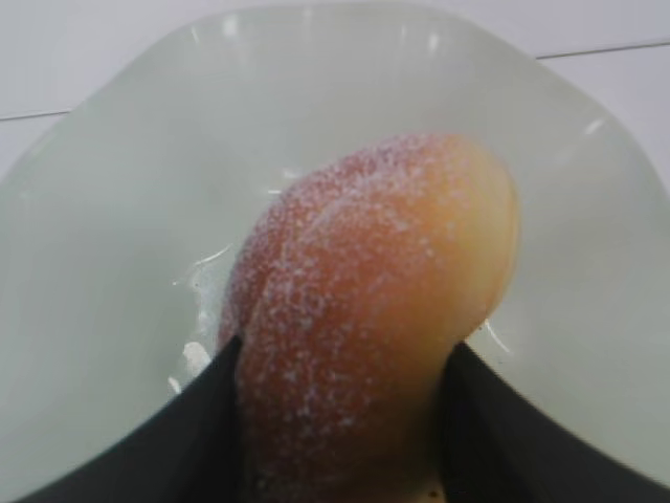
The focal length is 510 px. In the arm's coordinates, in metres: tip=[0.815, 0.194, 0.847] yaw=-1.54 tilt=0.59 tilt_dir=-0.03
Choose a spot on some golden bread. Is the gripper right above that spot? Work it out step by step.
Golden bread: pixel (366, 314)
Going straight down, the gripper lands at: (345, 370)
Error right in the image: about 0.001 m
Error up in the image: about 0.011 m
Image right, in the arm's axes = (cos(yaw), sin(yaw)) = (cos(-1.54), sin(-1.54)) = (0.031, -1.000)
Image up, in the arm's axes = (-sin(yaw), cos(yaw)) = (1.000, 0.031)
Move = error right * image right + error up * image up = 0.001 * (0.031, -1.000) + 0.011 * (1.000, 0.031) = (0.011, -0.001) m
Target = tip + move = (0.815, 0.194) + (0.011, -0.001) = (0.826, 0.193) m
Length of the move = sqrt(0.011^2 + (-0.001)^2) = 0.011 m
Lined up (within 0.02 m)? 0.011 < 0.02, so yes
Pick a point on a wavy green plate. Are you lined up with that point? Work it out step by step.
Wavy green plate: pixel (105, 210)
Going straight down, the gripper lands at: (345, 370)
Error right in the image: about -0.077 m
Error up in the image: about 0.048 m
Image right, in the arm's axes = (cos(yaw), sin(yaw)) = (cos(-1.54), sin(-1.54)) = (0.031, -1.000)
Image up, in the arm's axes = (-sin(yaw), cos(yaw)) = (1.000, 0.031)
Move = error right * image right + error up * image up = -0.077 * (0.031, -1.000) + 0.048 * (1.000, 0.031) = (0.046, 0.078) m
Target = tip + move = (0.815, 0.194) + (0.046, 0.078) = (0.861, 0.272) m
Length of the move = sqrt(0.046^2 + 0.078^2) = 0.091 m
Lined up (within 0.02 m)? 0.091 >= 0.02, so no
